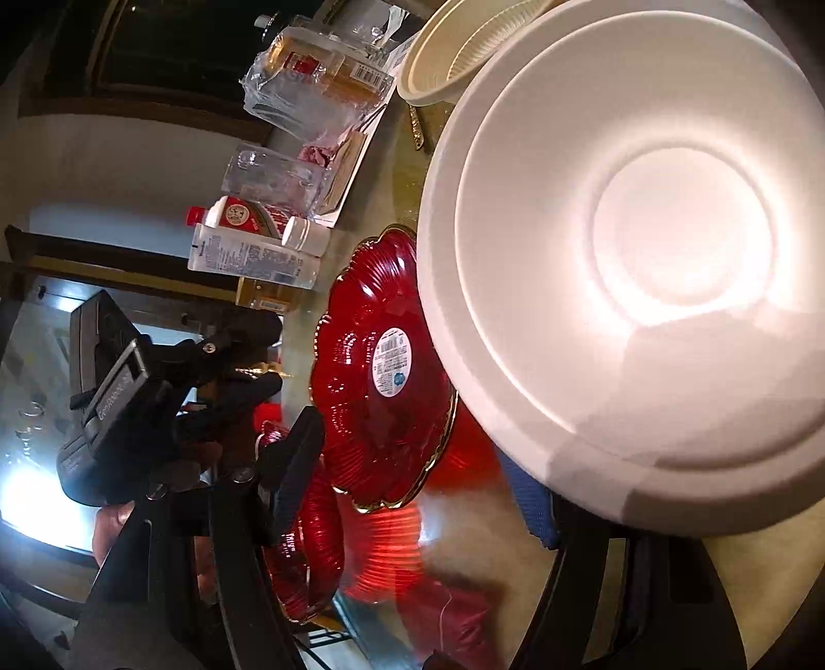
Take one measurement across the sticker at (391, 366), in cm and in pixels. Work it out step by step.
True size ≈ 4.2 cm
Opposite edges: (391, 328), (391, 396)
Size in the image = 396 − 328 = 68 px
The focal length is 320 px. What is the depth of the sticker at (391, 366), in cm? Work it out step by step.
Distance = focal length × true size / size in the image = 320 × 4.2 / 68 = 19.8 cm
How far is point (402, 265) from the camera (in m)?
0.168
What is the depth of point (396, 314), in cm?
19.6
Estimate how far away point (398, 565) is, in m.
0.207
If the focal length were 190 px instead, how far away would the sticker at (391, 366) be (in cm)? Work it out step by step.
Distance = focal length × true size / size in the image = 190 × 4.2 / 68 = 11.7 cm
